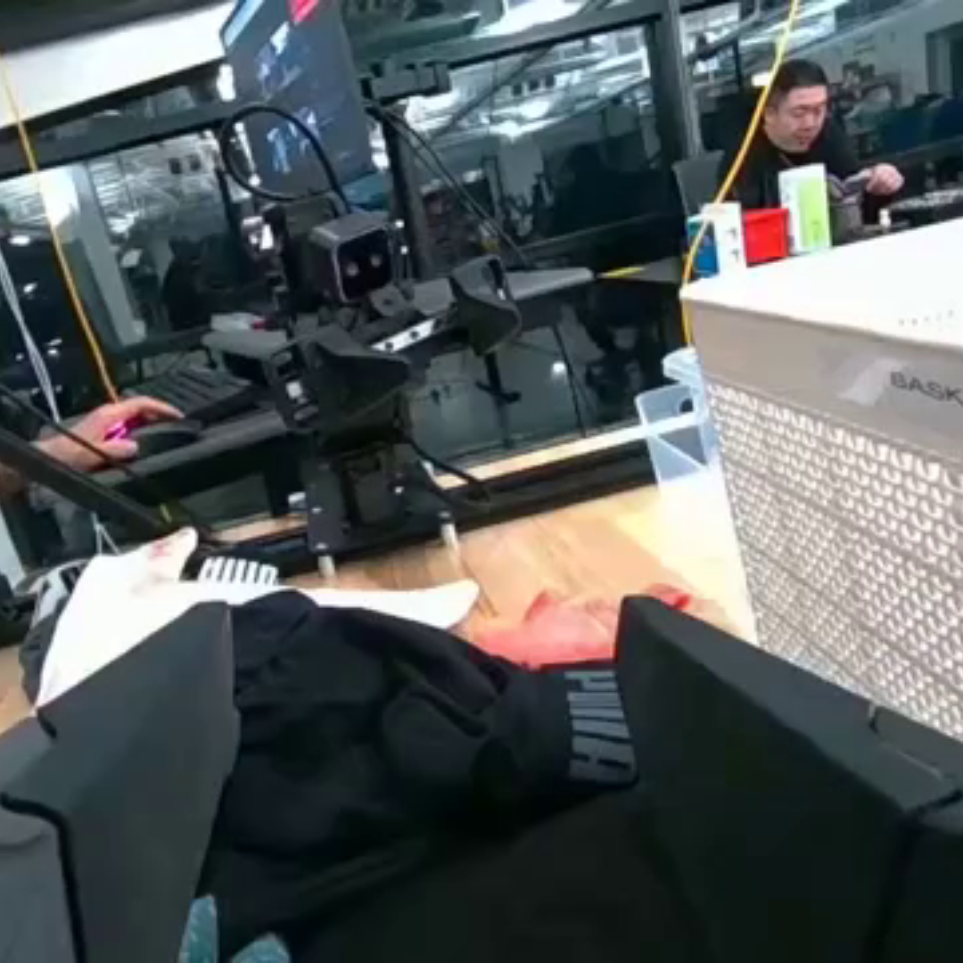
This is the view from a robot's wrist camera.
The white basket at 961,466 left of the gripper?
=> no
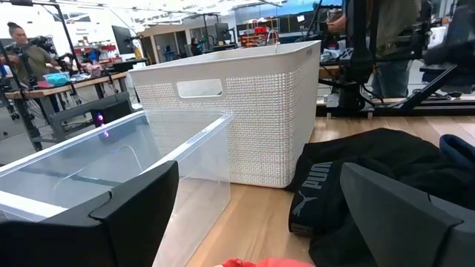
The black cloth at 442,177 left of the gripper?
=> no
